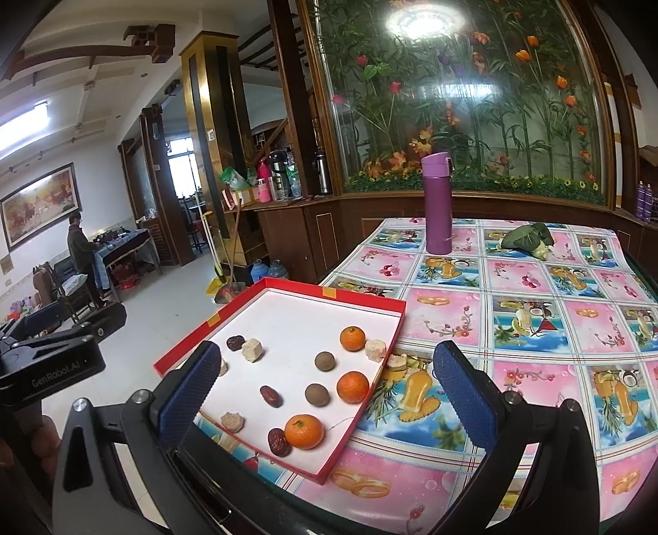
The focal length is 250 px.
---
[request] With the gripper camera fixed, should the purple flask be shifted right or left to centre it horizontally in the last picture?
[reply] left
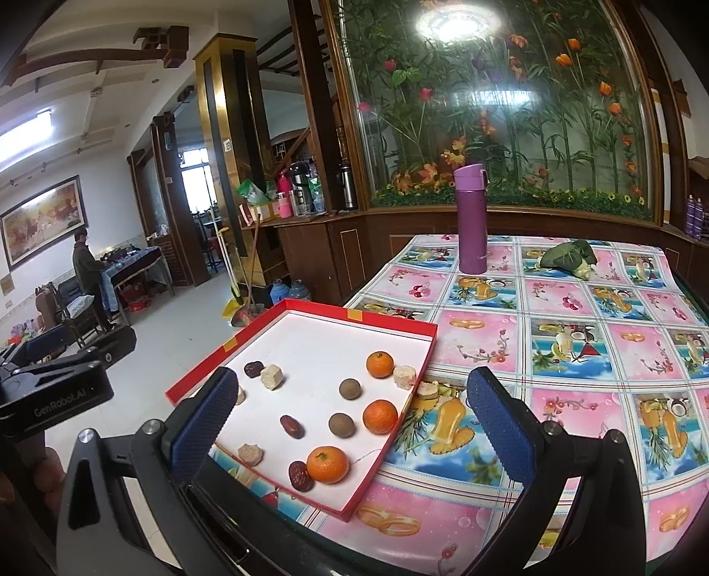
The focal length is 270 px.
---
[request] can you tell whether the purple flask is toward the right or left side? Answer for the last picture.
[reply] right
